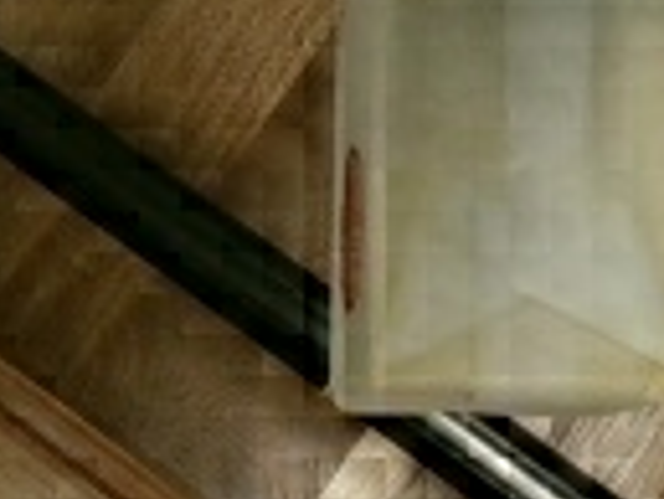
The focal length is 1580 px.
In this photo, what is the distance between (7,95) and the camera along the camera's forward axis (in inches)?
15.19

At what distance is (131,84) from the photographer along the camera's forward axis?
45.7cm

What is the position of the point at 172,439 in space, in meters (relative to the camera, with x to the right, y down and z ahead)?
(-0.045, 0.054, 0.444)

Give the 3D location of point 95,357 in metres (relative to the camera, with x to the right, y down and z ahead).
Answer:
(-0.067, 0.031, 0.446)

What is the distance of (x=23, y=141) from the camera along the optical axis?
0.386m

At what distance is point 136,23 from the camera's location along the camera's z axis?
1.507 feet

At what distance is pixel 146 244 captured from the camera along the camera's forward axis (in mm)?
389

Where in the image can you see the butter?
[522, 141]

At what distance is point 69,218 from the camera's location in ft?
1.480

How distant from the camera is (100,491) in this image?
359 millimetres

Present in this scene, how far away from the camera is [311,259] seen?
1.478 feet

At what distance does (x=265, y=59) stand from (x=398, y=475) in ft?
0.409

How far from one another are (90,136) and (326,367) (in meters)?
0.082
